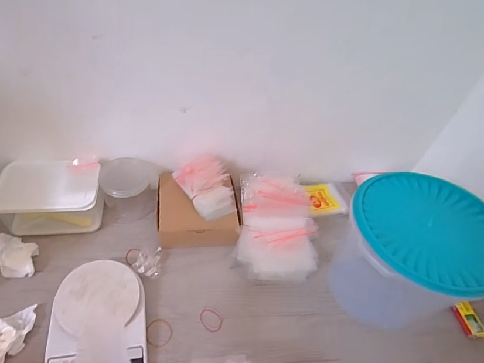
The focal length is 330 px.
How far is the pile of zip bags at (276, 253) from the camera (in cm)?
60.2
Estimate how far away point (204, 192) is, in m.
0.609
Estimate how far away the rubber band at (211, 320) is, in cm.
55.5
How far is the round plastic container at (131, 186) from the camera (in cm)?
68.5
